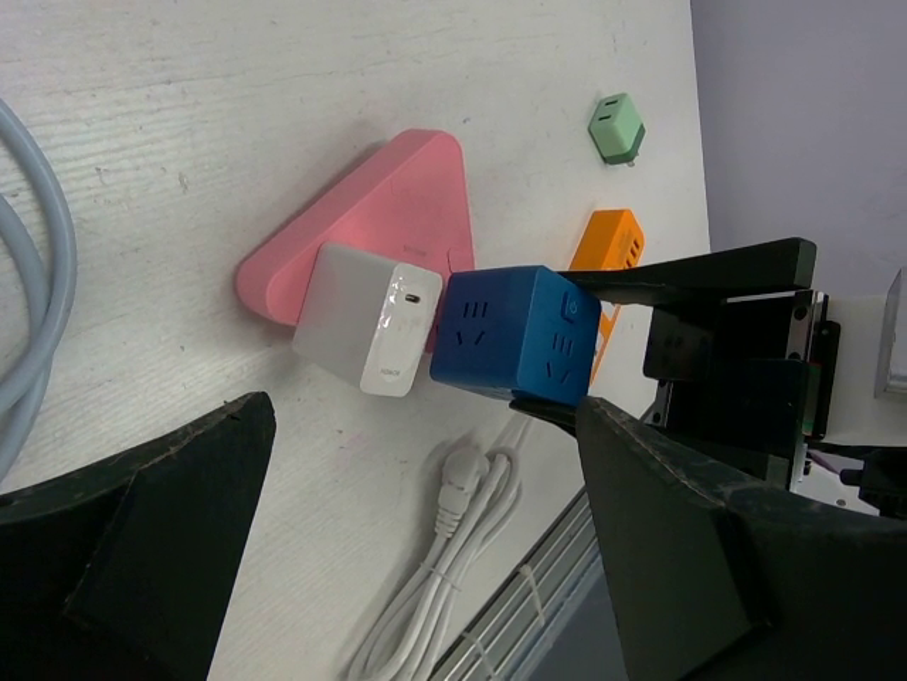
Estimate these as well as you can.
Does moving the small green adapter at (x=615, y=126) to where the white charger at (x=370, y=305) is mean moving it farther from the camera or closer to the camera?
closer
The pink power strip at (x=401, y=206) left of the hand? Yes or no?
yes
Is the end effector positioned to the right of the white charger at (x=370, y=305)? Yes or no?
yes
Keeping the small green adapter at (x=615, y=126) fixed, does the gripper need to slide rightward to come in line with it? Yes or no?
yes
